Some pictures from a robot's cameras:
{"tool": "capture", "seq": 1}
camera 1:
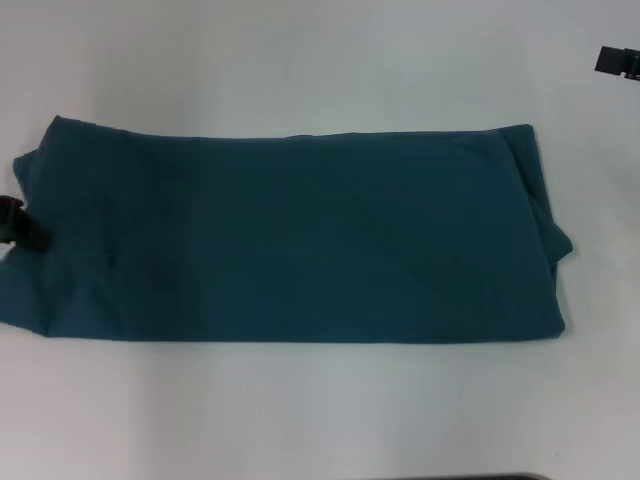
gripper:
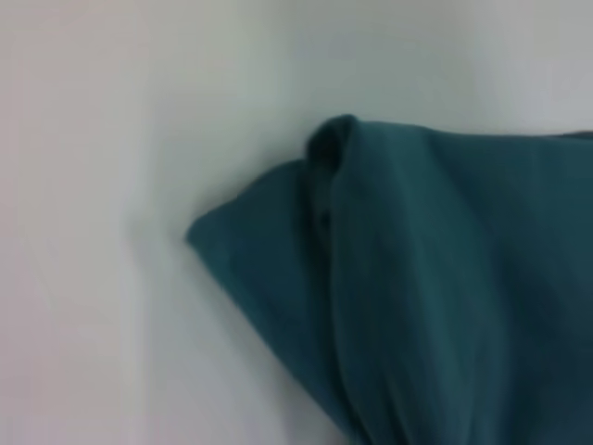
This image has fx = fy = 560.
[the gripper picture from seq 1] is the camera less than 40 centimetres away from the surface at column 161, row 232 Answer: yes
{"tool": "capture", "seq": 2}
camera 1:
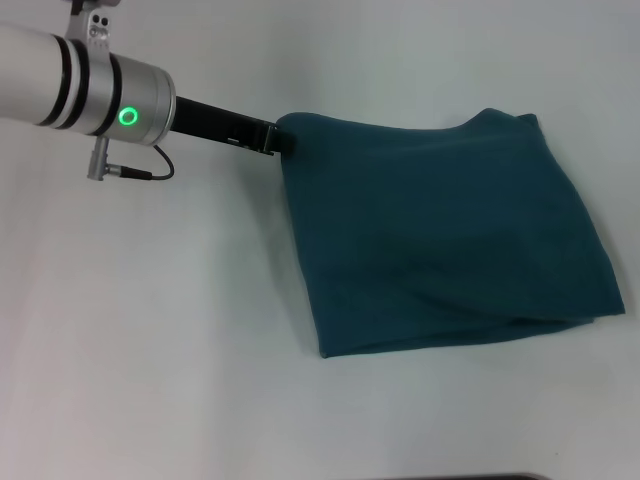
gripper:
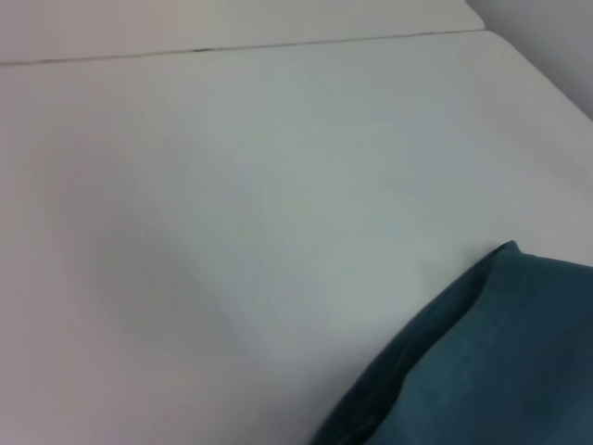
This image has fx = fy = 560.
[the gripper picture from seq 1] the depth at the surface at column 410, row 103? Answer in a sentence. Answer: From where the picture was taken, the surface at column 410, row 103 is about 28.3 centimetres away.
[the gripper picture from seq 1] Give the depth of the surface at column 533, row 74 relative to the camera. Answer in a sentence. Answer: The image puts the surface at column 533, row 74 at a depth of 31.8 centimetres.
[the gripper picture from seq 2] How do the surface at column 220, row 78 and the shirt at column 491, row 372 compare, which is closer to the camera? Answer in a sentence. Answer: Measured from the camera, the closer of the surface at column 220, row 78 and the shirt at column 491, row 372 is the shirt at column 491, row 372.
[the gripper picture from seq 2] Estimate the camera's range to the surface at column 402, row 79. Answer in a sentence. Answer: The camera is separated from the surface at column 402, row 79 by 52.0 centimetres.
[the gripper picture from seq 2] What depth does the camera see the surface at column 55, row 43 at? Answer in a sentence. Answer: The surface at column 55, row 43 lies at roughly 33.7 centimetres from the camera.
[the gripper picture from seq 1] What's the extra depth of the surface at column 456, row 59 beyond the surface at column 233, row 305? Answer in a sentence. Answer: The depth of the surface at column 456, row 59 exceeds that of the surface at column 233, row 305 by 6.6 centimetres.
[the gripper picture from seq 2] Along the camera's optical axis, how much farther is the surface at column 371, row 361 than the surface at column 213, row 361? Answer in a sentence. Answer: Along the optical axis, the surface at column 371, row 361 lies beyond the surface at column 213, row 361 by 4.0 centimetres.
